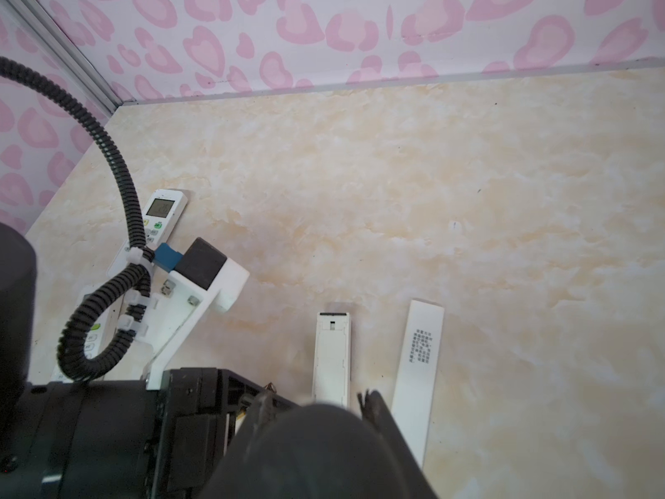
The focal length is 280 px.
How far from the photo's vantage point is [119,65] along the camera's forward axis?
522 millimetres

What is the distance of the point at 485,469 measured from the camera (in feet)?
0.67

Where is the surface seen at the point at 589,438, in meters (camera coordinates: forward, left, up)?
(0.204, -0.176, -0.122)

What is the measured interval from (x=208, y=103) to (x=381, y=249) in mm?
415

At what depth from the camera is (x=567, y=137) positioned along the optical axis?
1.040ft

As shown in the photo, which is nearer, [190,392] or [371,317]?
[190,392]

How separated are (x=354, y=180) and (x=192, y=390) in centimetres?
27.5

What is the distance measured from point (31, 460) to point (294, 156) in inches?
13.85

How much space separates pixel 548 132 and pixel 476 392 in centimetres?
27.5

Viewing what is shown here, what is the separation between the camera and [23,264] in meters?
0.09

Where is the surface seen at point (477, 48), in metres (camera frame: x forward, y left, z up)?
(0.388, -0.192, 0.252)

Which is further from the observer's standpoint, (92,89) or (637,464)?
(92,89)

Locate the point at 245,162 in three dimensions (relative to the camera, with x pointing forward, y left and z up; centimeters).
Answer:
(39.8, 12.7, 11.7)

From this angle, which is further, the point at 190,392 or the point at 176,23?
the point at 176,23

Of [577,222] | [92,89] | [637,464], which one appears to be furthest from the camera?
[92,89]

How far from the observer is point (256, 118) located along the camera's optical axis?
1.445ft

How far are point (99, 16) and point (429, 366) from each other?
69.3 cm

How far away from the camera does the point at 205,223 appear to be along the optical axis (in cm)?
36.2

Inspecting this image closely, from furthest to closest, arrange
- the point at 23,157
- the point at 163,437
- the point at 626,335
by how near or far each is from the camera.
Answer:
the point at 23,157
the point at 626,335
the point at 163,437

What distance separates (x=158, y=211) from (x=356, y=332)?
0.30 meters

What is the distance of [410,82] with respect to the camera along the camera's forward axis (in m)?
0.41

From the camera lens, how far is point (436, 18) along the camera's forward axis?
1.209 ft

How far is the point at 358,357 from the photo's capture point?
25.3cm
